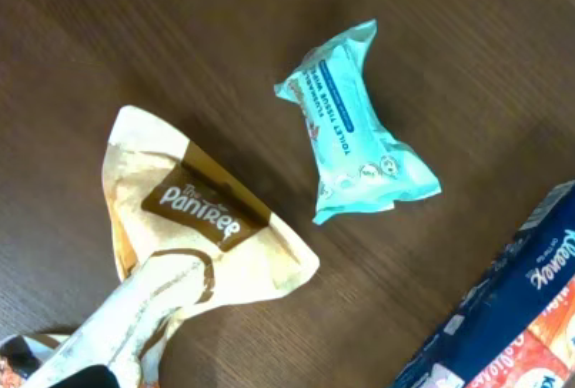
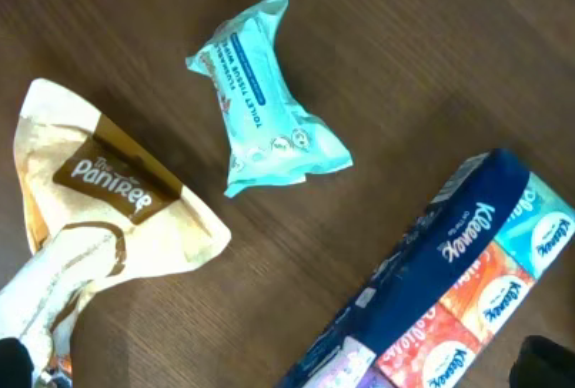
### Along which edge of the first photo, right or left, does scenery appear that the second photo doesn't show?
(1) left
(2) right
1

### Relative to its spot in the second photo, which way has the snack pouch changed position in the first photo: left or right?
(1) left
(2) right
2

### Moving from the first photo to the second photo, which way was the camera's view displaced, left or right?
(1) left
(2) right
2

